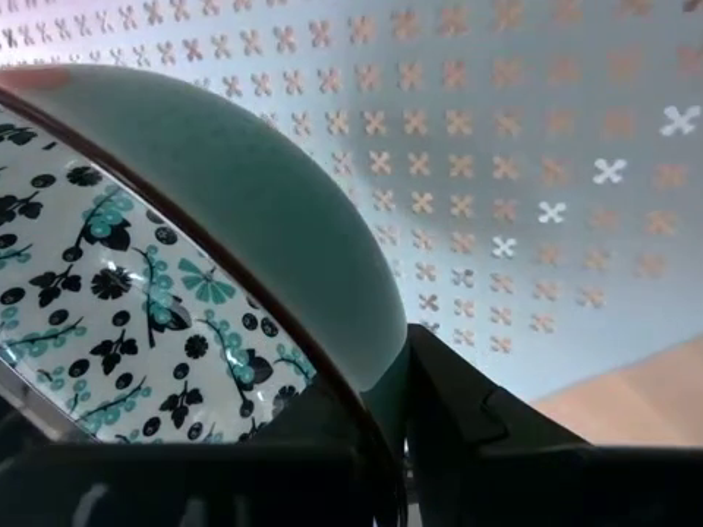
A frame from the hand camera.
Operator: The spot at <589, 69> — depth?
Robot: ~21.2cm
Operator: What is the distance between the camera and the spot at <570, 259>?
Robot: ~26.3cm
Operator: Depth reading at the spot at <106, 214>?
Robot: ~12.9cm
